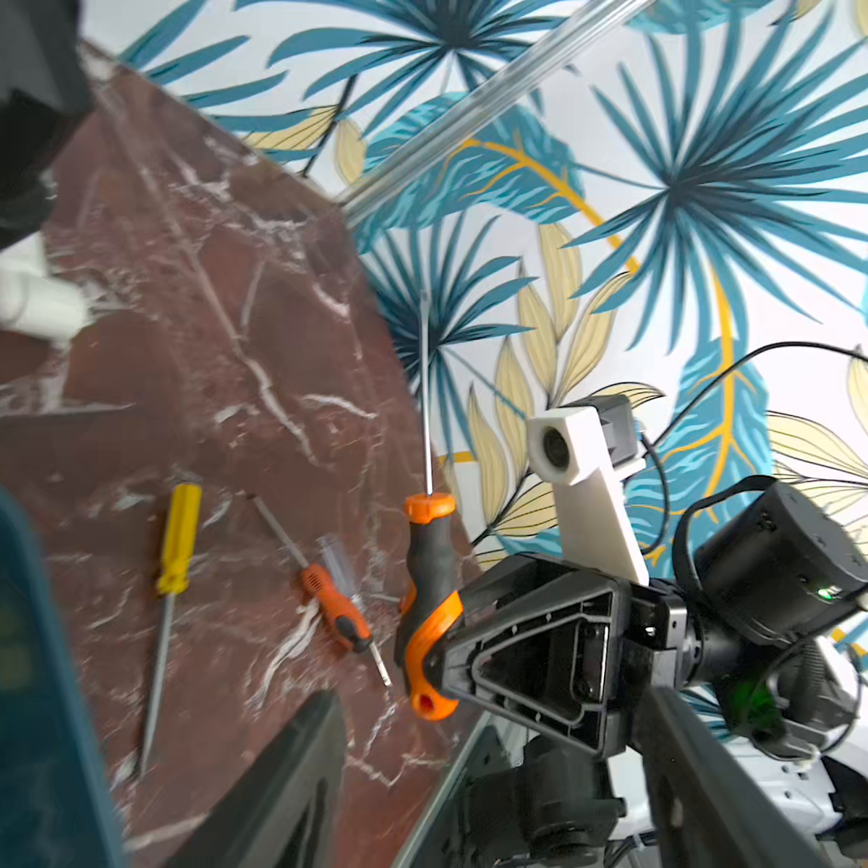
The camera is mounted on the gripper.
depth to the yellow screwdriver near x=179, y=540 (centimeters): 31.2
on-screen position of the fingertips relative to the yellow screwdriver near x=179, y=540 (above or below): below
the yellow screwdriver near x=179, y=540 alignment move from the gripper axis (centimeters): left 20.0, down 11.1
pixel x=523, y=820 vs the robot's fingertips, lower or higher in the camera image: lower
